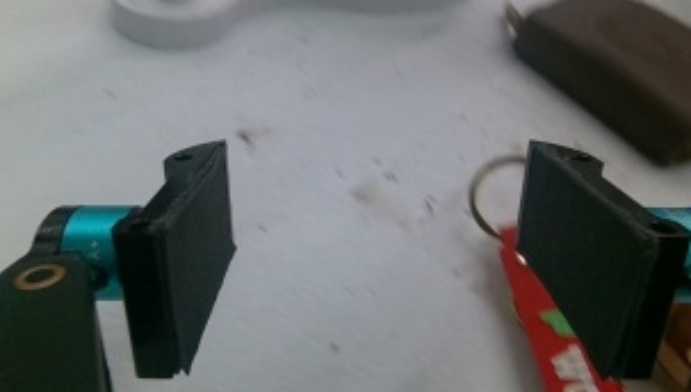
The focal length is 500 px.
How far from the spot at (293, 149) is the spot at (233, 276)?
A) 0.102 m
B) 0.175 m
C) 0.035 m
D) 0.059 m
D

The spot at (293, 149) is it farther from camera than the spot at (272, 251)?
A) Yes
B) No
A

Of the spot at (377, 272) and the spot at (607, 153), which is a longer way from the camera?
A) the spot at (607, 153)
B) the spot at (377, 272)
A

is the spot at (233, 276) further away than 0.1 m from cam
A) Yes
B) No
A

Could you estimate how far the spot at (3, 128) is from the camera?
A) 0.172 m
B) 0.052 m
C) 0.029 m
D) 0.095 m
A

